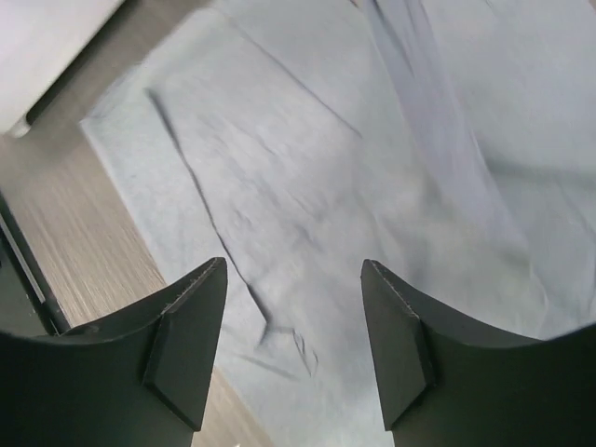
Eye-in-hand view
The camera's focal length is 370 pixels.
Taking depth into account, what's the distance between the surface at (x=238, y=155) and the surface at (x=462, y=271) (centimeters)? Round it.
The distance is about 26 cm.
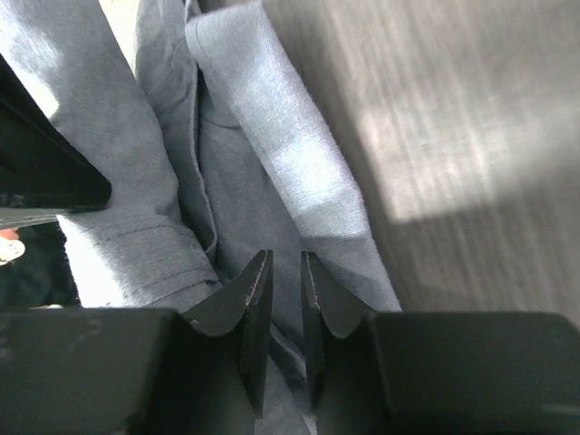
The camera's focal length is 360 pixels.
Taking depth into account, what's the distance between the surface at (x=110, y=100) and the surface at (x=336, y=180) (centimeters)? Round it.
The distance is about 9 cm.
